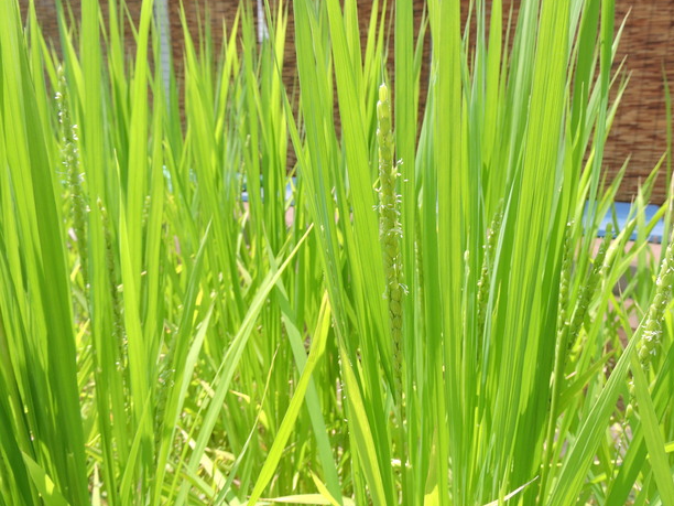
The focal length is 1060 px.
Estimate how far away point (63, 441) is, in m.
0.606
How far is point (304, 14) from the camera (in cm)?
59.0
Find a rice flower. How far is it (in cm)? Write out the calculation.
Location: (390, 224)
Edge pixels: (383, 83), (399, 394)
Size in pixels = √((399 − 383)² + (394 − 83)²) = 311 px
True size ≈ 17.0 cm
Distance = focal length × true size / size in pixels = 1060 × 17.0 / 311 = 57.9 cm
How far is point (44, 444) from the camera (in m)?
0.607
